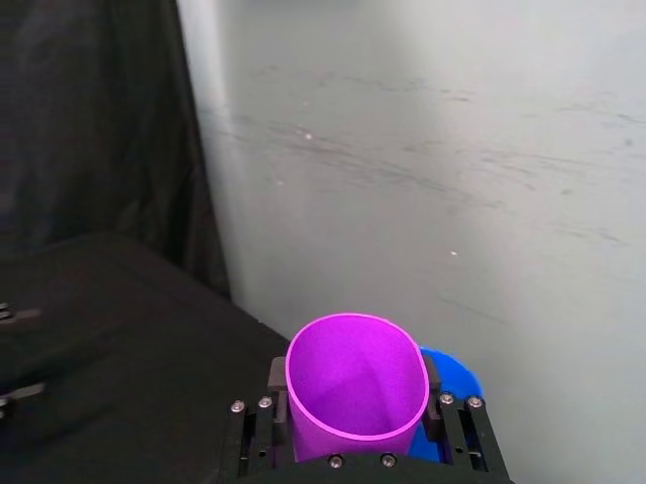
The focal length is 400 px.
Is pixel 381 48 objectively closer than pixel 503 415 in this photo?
Yes

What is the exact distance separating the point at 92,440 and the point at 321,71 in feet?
2.06

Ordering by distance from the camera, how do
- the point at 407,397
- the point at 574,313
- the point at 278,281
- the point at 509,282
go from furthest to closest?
the point at 278,281 > the point at 509,282 > the point at 574,313 > the point at 407,397

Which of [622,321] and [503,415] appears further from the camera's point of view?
[503,415]

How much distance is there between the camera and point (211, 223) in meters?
0.94

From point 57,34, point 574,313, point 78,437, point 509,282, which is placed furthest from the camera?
point 57,34

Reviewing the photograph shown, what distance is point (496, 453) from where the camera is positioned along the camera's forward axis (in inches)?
4.73

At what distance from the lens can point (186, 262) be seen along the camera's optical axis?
0.94 meters

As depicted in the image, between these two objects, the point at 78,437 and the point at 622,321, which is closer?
the point at 78,437

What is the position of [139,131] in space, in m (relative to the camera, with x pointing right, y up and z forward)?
(-0.363, 0.221, 0.786)

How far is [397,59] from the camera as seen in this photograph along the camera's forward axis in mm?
601

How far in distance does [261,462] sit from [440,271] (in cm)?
60.1

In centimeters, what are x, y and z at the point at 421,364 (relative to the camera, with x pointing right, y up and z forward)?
(3.6, -4.5, 14.6)

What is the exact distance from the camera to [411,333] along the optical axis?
2.527 feet

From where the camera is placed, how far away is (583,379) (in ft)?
1.89

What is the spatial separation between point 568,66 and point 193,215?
29.84 inches

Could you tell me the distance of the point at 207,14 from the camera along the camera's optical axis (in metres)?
0.85

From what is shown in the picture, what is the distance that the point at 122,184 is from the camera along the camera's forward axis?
0.80 m

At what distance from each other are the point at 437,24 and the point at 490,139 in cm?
17.5

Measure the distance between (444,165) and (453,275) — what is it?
0.18 m

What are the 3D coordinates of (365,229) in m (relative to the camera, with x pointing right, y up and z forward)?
(0.082, 0.025, 0.756)

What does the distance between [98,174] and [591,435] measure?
3.135ft

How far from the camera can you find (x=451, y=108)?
0.57 meters
